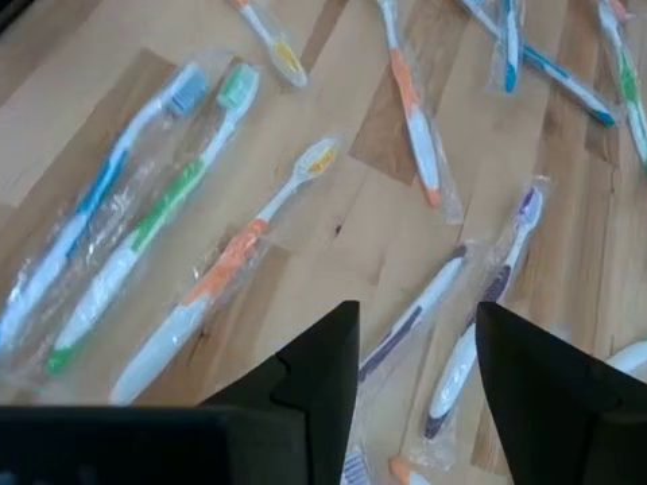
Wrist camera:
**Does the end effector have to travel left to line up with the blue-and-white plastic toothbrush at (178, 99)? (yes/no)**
yes

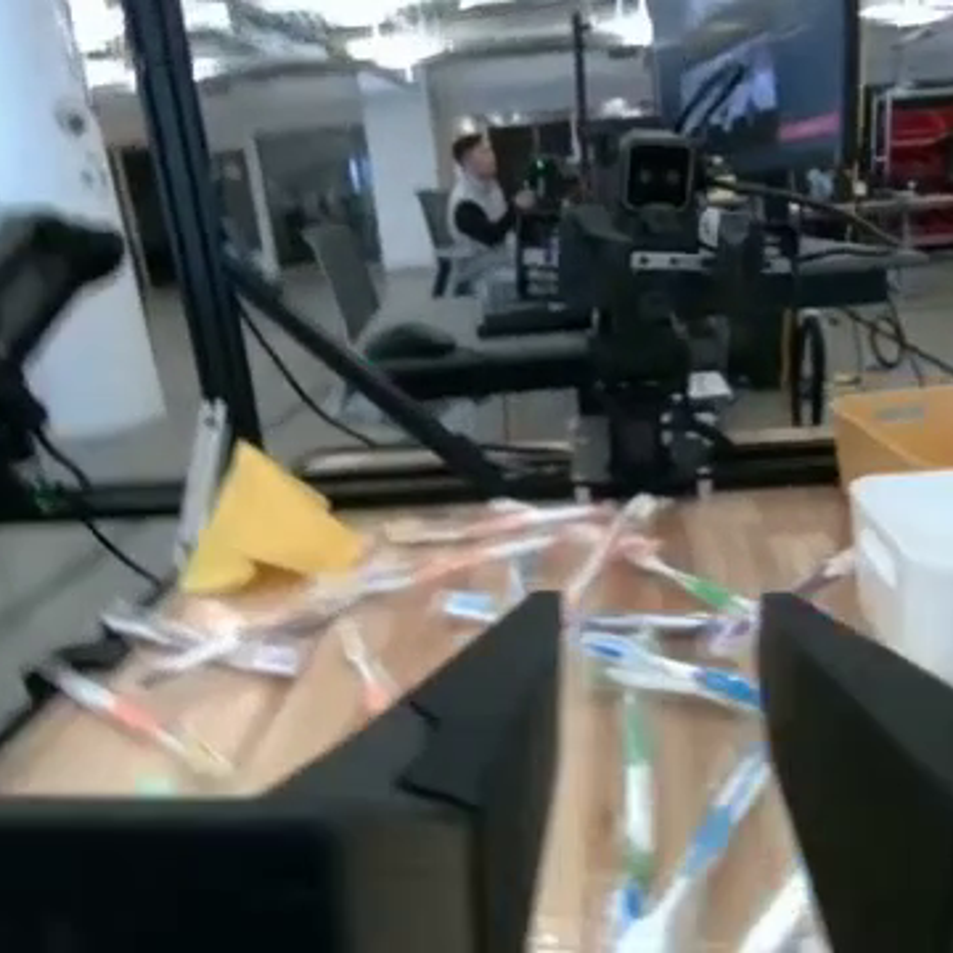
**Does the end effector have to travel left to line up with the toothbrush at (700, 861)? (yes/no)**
no

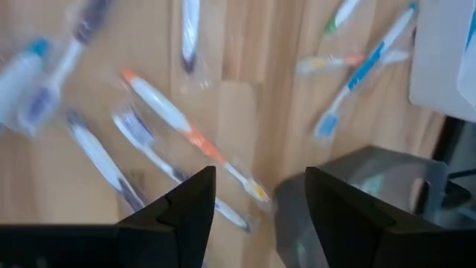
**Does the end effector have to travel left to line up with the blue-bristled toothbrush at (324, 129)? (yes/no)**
no

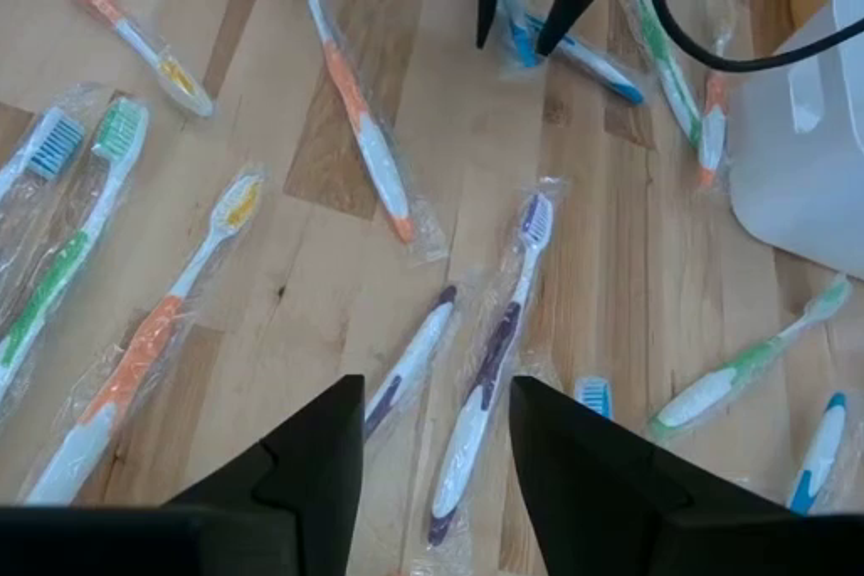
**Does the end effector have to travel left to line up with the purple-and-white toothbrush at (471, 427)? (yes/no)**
no

